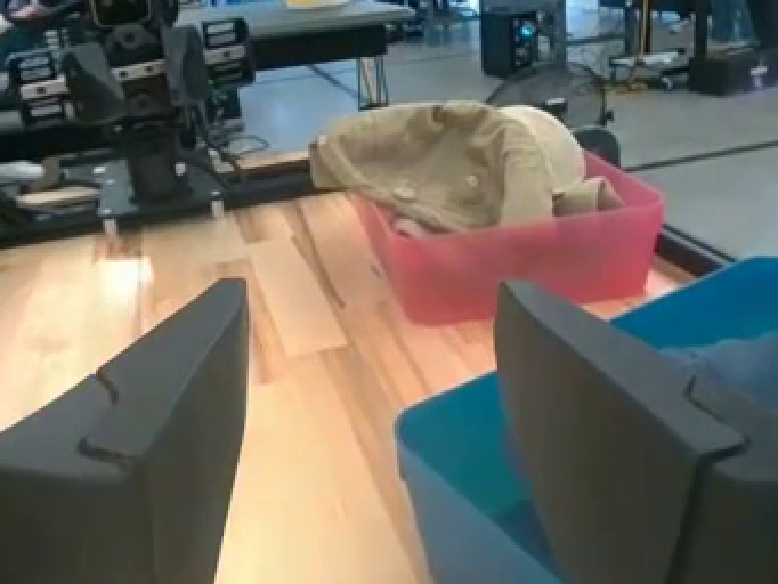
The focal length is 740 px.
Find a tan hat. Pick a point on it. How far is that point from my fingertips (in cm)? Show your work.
Where the fingertips would meet: at (382, 311), depth ≈ 10.9 cm
Tan hat: at (464, 158), depth ≈ 56.6 cm
Ahead = object depth − fingertip depth = 56.6 − 10.9 = 45.7 cm
Right of the fingertips ≈ 10.7 cm
Down from the fingertips ≈ -3.8 cm
Total distance = √(ahead² + right² + down²) = √(45.7² + 10.7² + (-3.8)²) = 47.1 cm
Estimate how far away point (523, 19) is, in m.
4.39
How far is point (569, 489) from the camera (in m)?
0.08
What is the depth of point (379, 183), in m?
0.54
